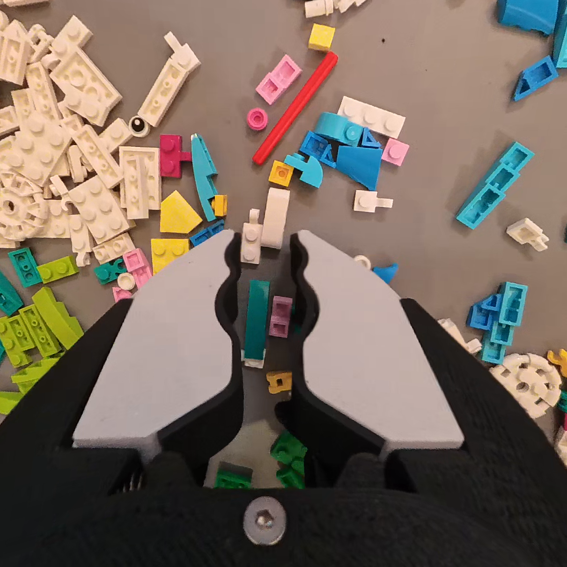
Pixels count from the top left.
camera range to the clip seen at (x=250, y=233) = 14.8 cm.
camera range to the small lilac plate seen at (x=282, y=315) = 15.8 cm.
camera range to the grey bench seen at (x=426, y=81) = 13.5 cm.
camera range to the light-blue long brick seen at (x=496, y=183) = 14.0 cm.
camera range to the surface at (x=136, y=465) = 6.3 cm.
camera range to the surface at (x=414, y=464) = 6.3 cm.
